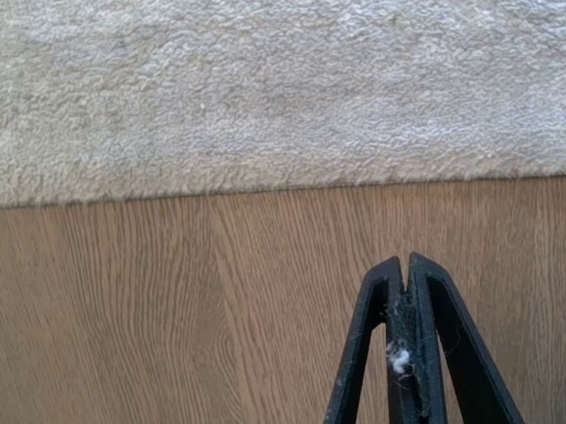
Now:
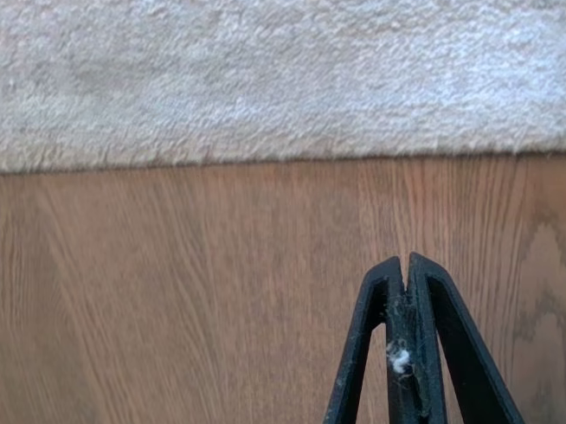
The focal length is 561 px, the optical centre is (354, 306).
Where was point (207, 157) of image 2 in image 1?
[391, 177]
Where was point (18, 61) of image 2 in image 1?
[211, 86]
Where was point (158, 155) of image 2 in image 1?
[342, 175]
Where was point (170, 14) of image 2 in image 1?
[369, 37]
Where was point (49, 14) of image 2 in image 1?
[248, 39]
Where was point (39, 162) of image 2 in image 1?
[220, 184]
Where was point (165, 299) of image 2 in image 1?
[330, 318]
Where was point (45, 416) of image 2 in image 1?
out of view
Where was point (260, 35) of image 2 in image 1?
[459, 56]
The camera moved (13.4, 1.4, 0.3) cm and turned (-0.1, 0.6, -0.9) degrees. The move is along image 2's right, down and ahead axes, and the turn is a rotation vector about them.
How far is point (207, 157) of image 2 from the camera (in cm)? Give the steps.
Same point in image 1: (391, 177)
Lens distortion: small
With the camera's turn undone = (391, 177) rotated by (0.1, -0.6, 0.9) degrees = (387, 177)
Parallax in x = 387 − 207 = 180 px
Pixels from centre = 387 − 354 = 33 px
Depth = (focal length × move right − pixels from centre × move ahead) / parallax = (561 × 13.4 − 33 × 0.3) / 180 = (7517.4 − 9.9) / 180 = 7507.5 / 180 = 41.7 cm
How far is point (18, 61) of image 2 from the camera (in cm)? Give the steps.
Same point in image 1: (211, 86)
Lens distortion: small
With the camera's turn undone = (211, 86) rotated by (0.1, -0.6, 0.9) degrees = (208, 82)
Parallax in x = 208 − 18 = 190 px
Pixels from centre = 208 − 354 = -146 px
Depth = (focal length × move right − pixels from centre × move ahead) / parallax = (561 × 13.4 − (-146) × 0.3) / 190 = (7517.4 − (-43.8)) / 190 = 7561.2 / 190 = 39.8 cm
